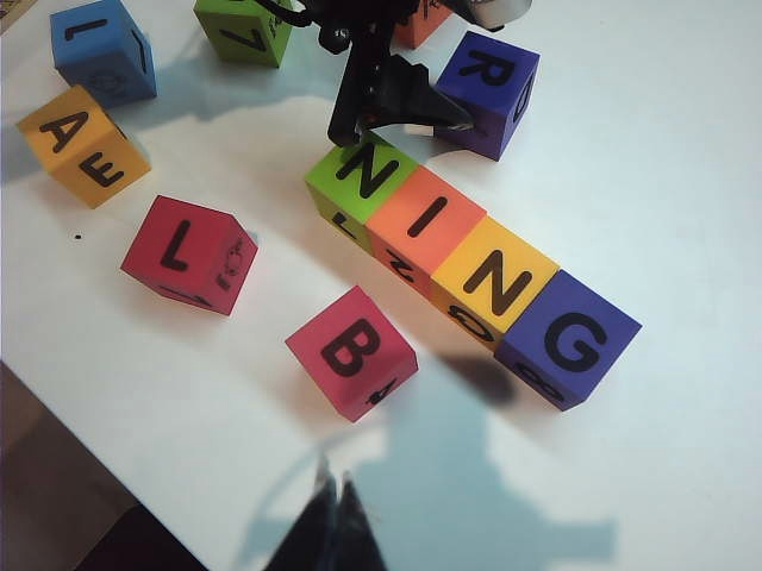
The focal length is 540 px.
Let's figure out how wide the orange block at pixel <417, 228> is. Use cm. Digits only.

5

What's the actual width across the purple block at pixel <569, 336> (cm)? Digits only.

5

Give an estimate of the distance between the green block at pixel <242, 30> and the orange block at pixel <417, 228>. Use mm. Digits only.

208

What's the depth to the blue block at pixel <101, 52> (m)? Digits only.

0.37

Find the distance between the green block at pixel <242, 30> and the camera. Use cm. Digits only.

39

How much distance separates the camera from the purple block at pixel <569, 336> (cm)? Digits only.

28

